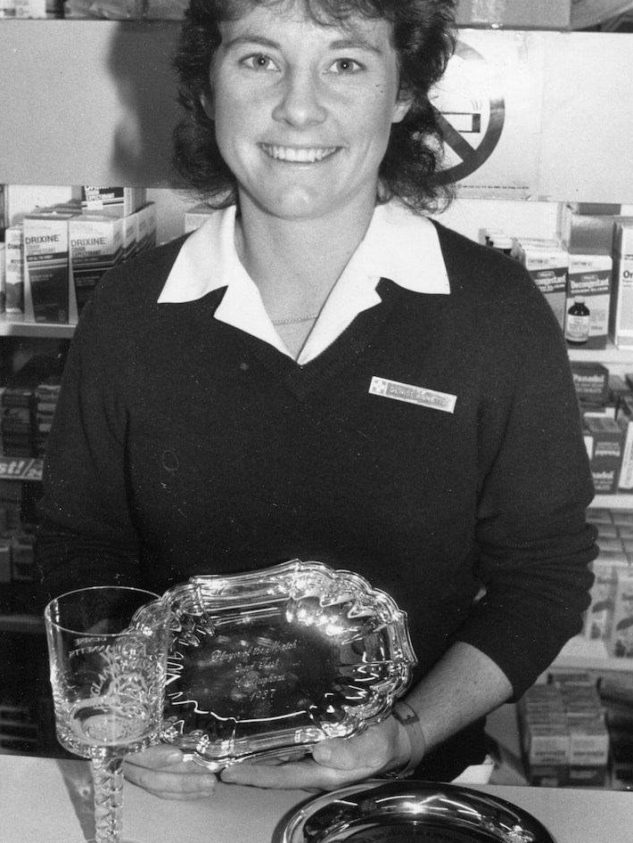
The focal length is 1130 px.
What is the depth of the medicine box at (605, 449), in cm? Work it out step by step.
Edges: (600, 414), (612, 494)
True size ≈ 17.7 cm
Size in the image = √((612 - 600)² + (494 - 414)²) = 81 px
Distance = focal length × true size / size in the image = 1130 × 17.7 / 81 = 246.9 cm
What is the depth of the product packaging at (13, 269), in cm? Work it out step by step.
Edges: (13, 225), (15, 315)
True size ≈ 20.4 cm
Size in the image = √((15 - 13)² + (315 - 225)²) = 90 px
Distance = focal length × true size / size in the image = 1130 × 20.4 / 90 = 256.1 cm
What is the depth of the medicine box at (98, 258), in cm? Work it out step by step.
Edges: (77, 215), (77, 318)
True size ≈ 22.7 cm
Size in the image = 318 - 215 = 103 px
Distance = focal length × true size / size in the image = 1130 × 22.7 / 103 = 249.0 cm
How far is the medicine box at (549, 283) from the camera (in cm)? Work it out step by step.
Edges: (513, 240), (565, 317)
True size ≈ 20.0 cm
Size in the image = √((565 - 513)² + (317 - 240)²) = 93 px
Distance = focal length × true size / size in the image = 1130 × 20.0 / 93 = 243.0 cm
